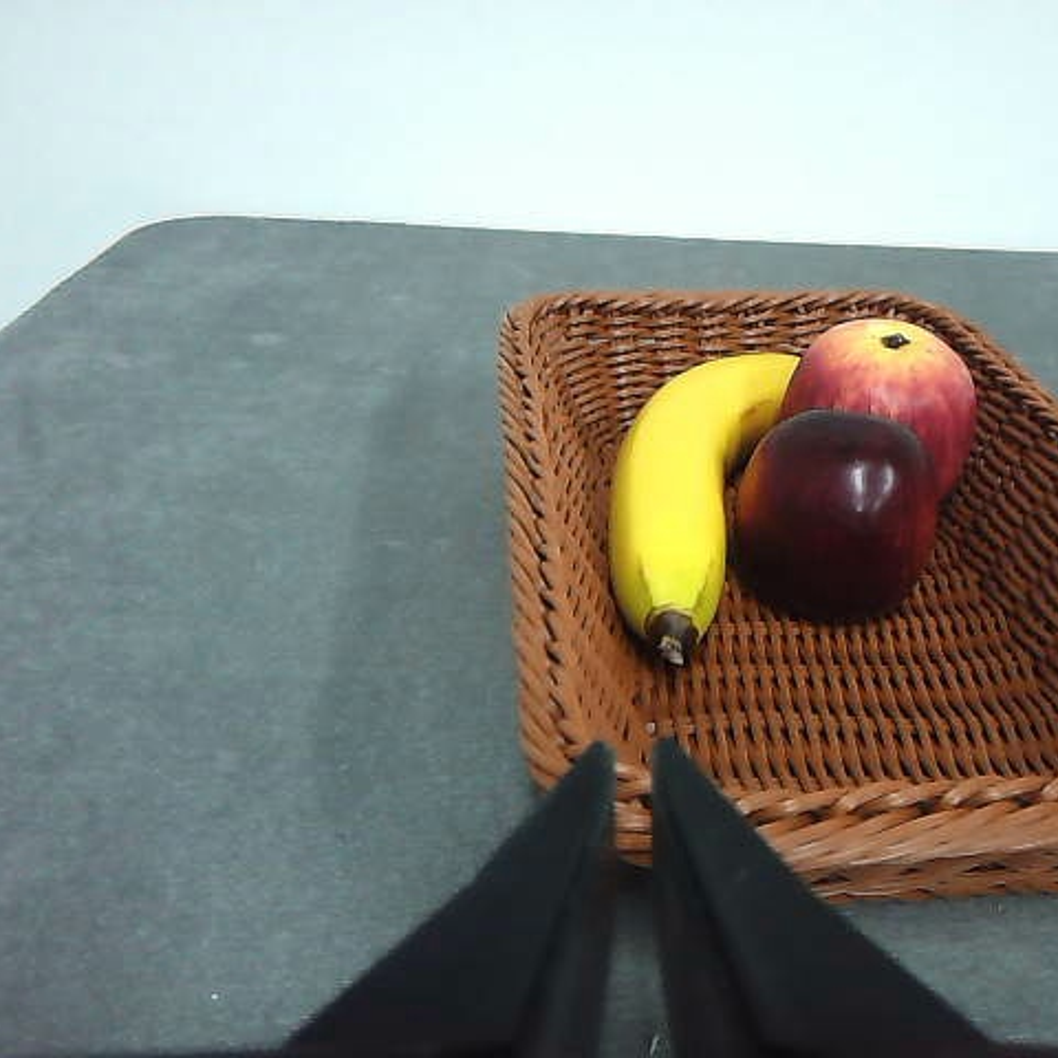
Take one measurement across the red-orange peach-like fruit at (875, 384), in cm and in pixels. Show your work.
True size ≈ 6.4 cm
Edges: (809, 348), (970, 436)
Size in pixels = √((970 − 809)² + (436 − 348)²) = 183 px
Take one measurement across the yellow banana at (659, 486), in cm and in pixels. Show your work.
True size ≈ 4.0 cm
Edges: (613, 471), (724, 507)
Size in pixels = √((724 − 613)² + (507 − 471)²) = 117 px
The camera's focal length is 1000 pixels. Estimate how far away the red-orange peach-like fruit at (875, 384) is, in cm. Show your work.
Depth = focal length × true size / size in pixels = 1000 × 6.4 / 183 = 35.0 cm
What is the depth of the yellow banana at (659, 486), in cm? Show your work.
Depth = focal length × true size / size in pixels = 1000 × 4.0 / 117 = 34.2 cm
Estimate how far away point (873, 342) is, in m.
0.353
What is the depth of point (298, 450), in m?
0.418
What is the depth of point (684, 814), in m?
0.100
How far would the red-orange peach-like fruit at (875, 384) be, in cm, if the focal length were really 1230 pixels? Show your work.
Depth = focal length × true size / size in pixels = 1230 × 6.4 / 183 = 43.0 cm
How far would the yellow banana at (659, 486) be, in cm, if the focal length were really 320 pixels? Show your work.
Depth = focal length × true size / size in pixels = 320 × 4.0 / 117 = 10.9 cm
